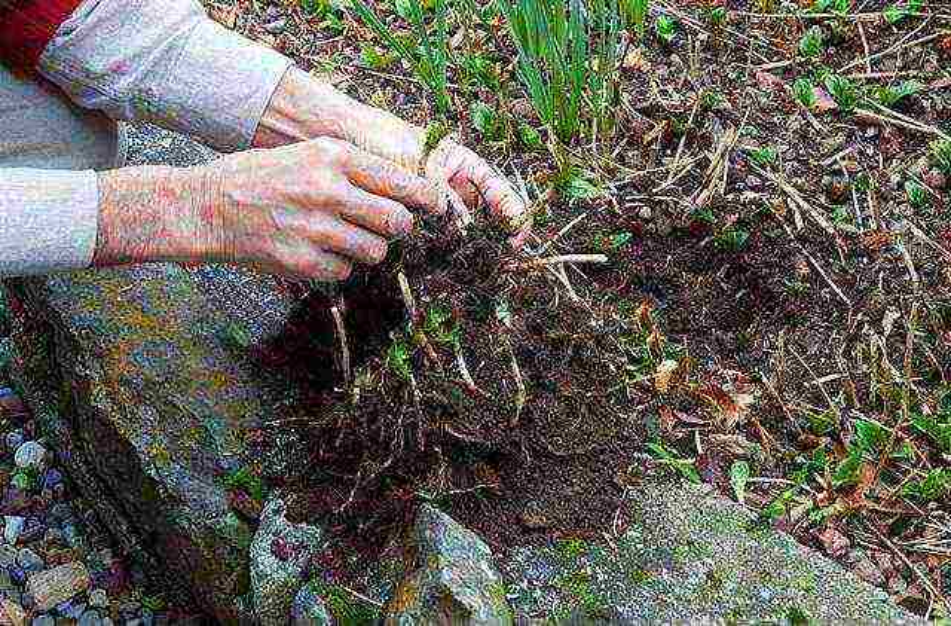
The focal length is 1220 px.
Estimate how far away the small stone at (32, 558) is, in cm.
212.5
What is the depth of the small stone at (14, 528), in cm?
217.6
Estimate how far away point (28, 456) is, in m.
2.279
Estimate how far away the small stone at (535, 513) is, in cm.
156.0
